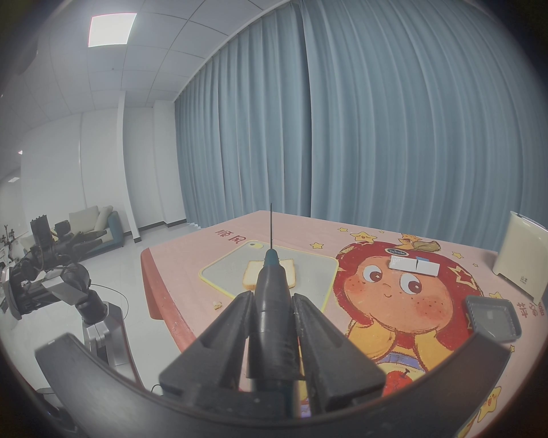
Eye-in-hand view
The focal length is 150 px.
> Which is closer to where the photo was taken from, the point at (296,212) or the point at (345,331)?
point at (345,331)
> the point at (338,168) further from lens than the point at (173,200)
no
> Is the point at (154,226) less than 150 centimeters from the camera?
no
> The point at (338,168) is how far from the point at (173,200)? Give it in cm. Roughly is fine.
338
